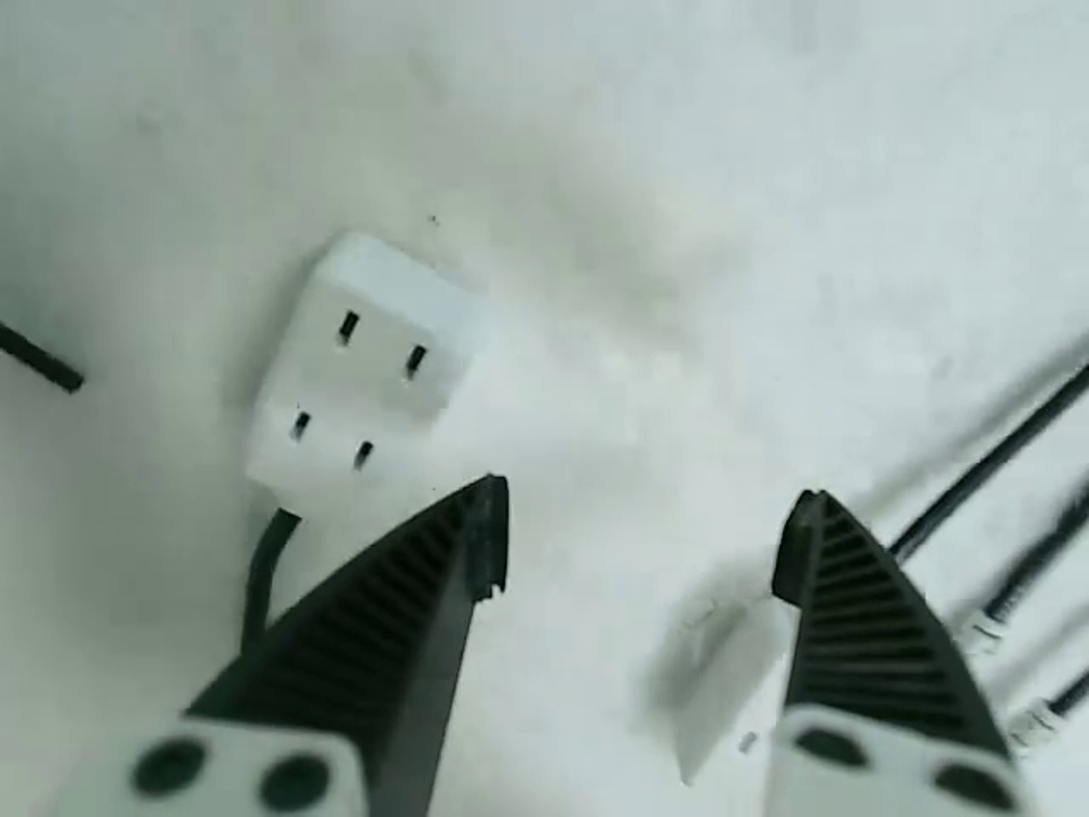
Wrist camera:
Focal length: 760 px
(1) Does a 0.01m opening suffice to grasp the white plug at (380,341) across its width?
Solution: No
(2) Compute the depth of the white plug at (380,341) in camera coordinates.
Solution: The camera is 140mm from the white plug at (380,341).
